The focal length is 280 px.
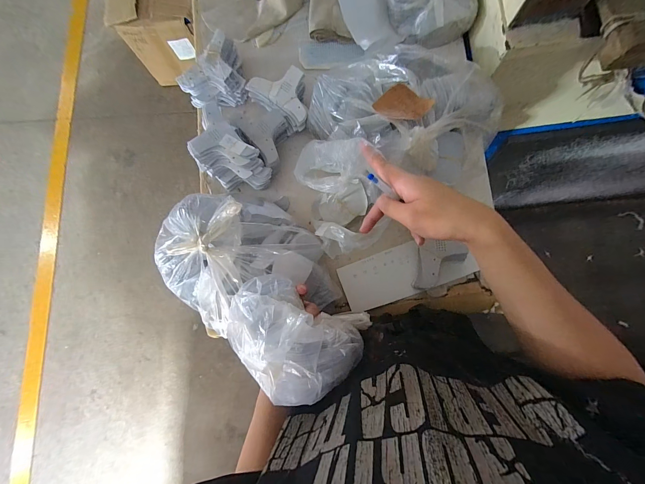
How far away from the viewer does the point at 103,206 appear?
5.223 feet

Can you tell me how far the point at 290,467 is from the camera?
0.26m

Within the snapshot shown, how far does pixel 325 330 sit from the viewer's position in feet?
1.11

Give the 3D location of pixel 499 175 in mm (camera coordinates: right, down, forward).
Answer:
(650, -242, 1023)

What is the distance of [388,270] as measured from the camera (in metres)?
0.56

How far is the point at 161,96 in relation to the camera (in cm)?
169.4

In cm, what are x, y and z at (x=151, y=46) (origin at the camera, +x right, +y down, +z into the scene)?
(-84.4, -96.9, 138.1)

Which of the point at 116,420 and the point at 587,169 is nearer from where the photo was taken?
the point at 587,169

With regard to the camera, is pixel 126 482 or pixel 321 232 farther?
pixel 126 482

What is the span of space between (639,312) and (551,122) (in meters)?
1.26

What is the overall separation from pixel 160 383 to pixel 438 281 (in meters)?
1.61

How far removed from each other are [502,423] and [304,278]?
0.31 meters

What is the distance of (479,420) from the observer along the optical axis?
9.09 inches

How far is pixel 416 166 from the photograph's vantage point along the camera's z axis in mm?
476

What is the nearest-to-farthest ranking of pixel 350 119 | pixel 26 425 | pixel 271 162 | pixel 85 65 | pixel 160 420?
pixel 350 119 < pixel 271 162 < pixel 160 420 < pixel 26 425 < pixel 85 65

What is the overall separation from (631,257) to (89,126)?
294.1cm

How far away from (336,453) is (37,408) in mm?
2248

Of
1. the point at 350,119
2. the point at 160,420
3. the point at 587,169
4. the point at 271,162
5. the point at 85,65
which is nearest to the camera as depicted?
the point at 350,119

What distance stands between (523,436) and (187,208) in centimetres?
45.6

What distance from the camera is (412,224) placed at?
302mm

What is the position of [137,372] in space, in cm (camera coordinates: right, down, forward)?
(-100.3, 71.1, 151.6)

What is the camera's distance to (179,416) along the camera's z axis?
142.4 cm

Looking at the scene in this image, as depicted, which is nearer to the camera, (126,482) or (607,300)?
(607,300)
